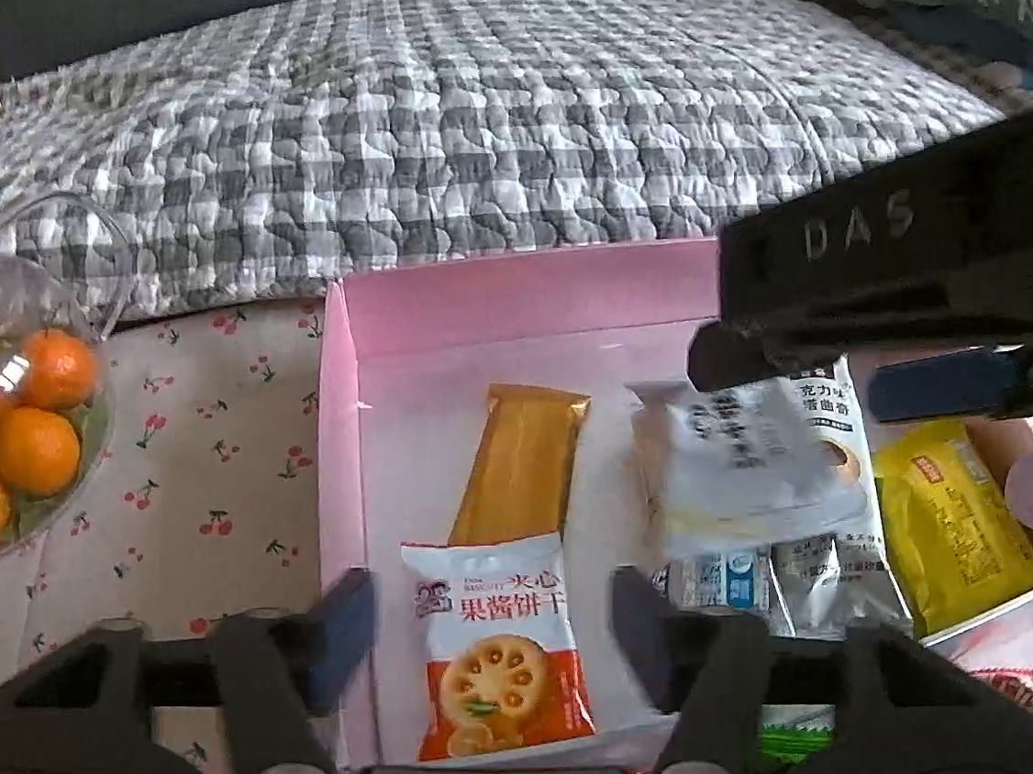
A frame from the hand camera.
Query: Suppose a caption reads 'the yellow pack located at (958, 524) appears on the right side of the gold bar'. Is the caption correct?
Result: Yes
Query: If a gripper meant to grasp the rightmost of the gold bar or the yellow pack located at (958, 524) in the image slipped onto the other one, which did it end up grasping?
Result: The gold bar
